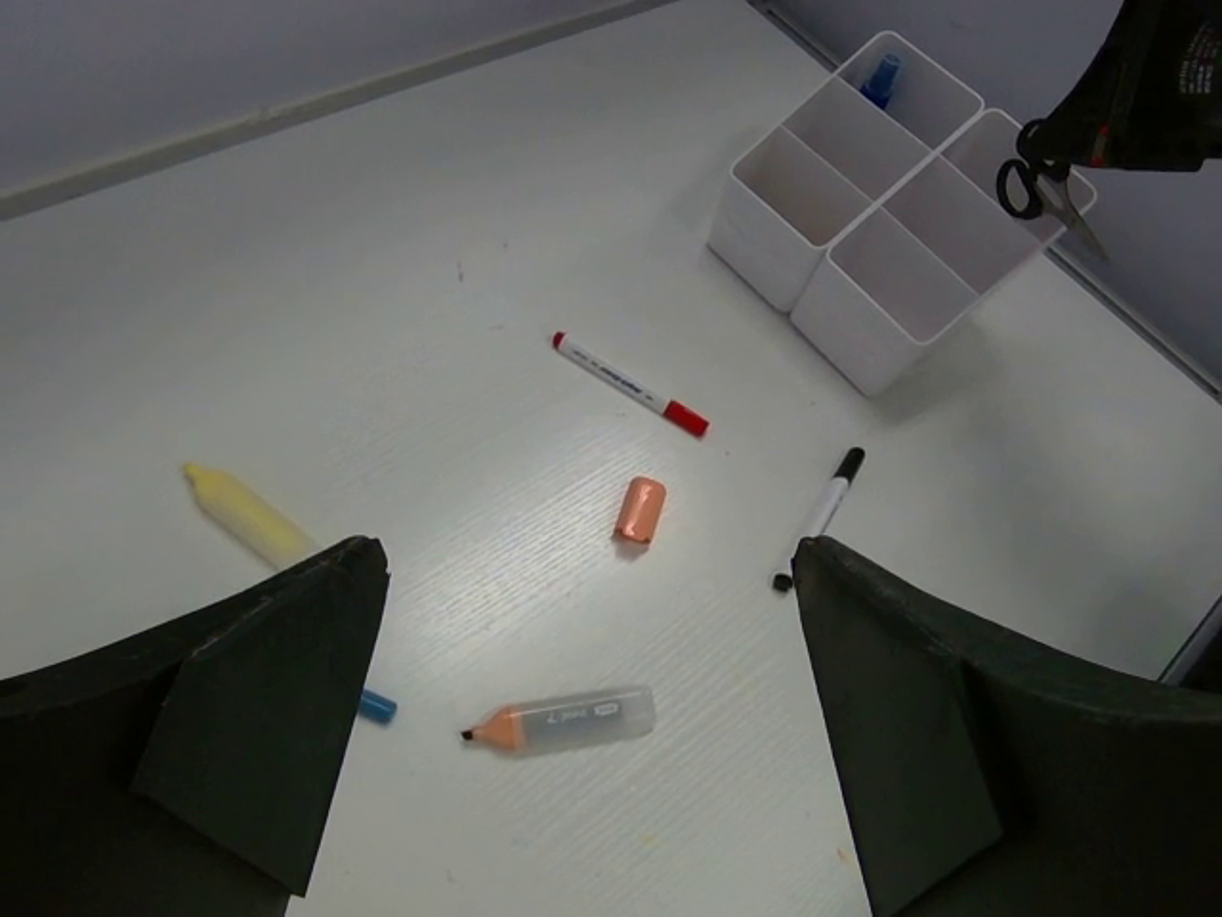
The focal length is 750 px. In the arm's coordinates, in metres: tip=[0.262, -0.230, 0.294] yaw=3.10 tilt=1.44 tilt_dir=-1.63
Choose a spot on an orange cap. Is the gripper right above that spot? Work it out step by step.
Orange cap: pixel (646, 495)
Going straight down, the gripper lands at: (518, 776)
Offset right in the picture ≈ 0.067 m
Offset up in the picture ≈ 0.160 m
Picture right, in the arm's axes = (cos(yaw), sin(yaw)) = (cos(3.10), sin(3.10)) = (-0.999, 0.042)
Picture up, in the arm's axes = (-sin(yaw), cos(yaw)) = (-0.042, -0.999)
Move = offset right × picture right + offset up × picture up = 0.067 × (-0.999, 0.042) + 0.160 × (-0.042, -0.999) = (-0.074, -0.157) m
Target = tip + move = (0.262, -0.230) + (-0.074, -0.157) = (0.188, -0.387) m
Distance to move = √((-0.074)² + (-0.157)²) = 0.174 m
Lined up (within 0.02 m)? 0.174 ≥ 0.02, so no
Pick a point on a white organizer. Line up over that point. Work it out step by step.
White organizer: pixel (863, 220)
Going straight down, the gripper lands at: (518, 776)
Offset right in the picture ≈ 0.204 m
Offset up in the picture ≈ 0.340 m
Picture right, in the arm's axes = (cos(yaw), sin(yaw)) = (cos(3.10), sin(3.10)) = (-0.999, 0.042)
Picture up, in the arm's axes = (-sin(yaw), cos(yaw)) = (-0.042, -0.999)
Move = offset right × picture right + offset up × picture up = 0.204 × (-0.999, 0.042) + 0.340 × (-0.042, -0.999) = (-0.218, -0.331) m
Target = tip + move = (0.262, -0.230) + (-0.218, -0.331) = (0.044, -0.561) m
Distance to move = √((-0.218)² + (-0.331)²) = 0.396 m
Lined up already (within 0.02 m)? 0.396 ≥ 0.02, so no
